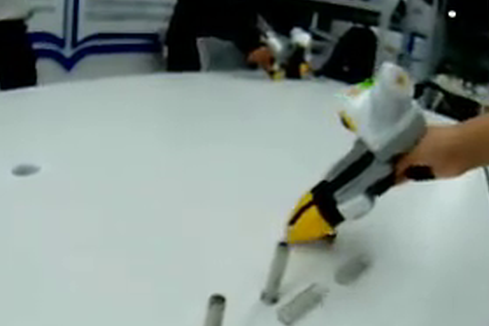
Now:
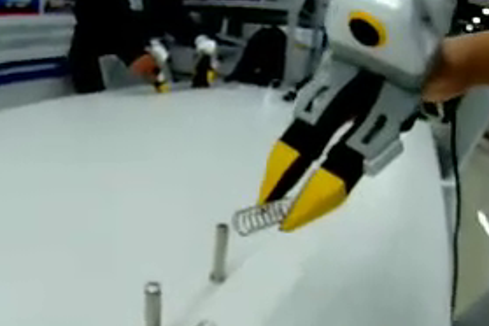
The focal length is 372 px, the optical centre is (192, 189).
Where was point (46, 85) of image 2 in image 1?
[137, 59]
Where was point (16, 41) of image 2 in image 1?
[111, 13]
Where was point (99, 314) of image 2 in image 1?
[219, 268]
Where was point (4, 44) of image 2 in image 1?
[98, 16]
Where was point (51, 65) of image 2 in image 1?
[144, 41]
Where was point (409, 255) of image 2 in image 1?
[479, 257]
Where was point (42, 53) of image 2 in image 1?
[136, 28]
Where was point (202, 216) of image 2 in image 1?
hidden
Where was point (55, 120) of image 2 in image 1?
[157, 93]
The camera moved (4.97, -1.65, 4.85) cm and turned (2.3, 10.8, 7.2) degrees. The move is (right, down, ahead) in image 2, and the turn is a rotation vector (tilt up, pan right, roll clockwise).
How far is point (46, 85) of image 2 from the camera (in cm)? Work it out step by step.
Same point in image 1: (137, 59)
Lens distortion: too large to triangulate
Depth: about 240.6 cm
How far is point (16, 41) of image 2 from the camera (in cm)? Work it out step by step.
Same point in image 1: (111, 13)
Lens distortion: too large to triangulate
Depth: about 208.6 cm
